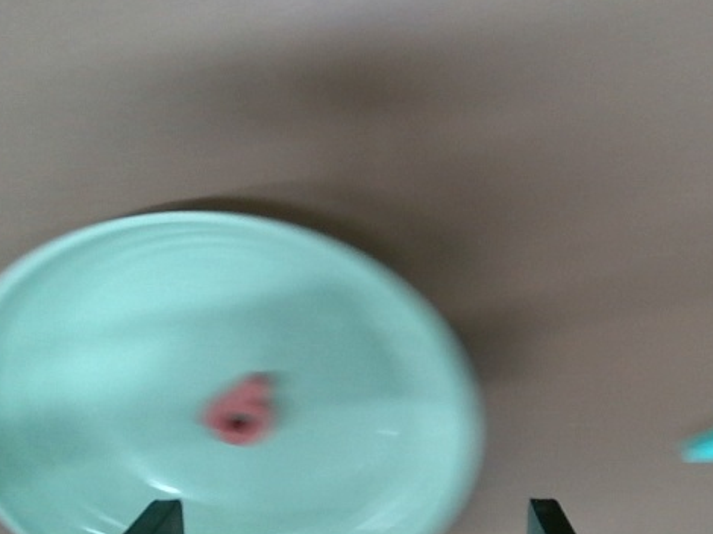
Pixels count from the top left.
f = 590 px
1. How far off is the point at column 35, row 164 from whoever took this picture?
about 0.210 metres
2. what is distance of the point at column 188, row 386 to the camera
about 0.242 metres
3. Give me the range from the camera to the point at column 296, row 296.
about 0.223 metres
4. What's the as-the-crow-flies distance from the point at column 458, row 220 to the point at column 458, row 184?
about 0.014 metres
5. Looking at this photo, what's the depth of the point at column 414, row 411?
about 0.243 metres
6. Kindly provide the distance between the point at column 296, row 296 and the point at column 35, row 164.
about 0.100 metres
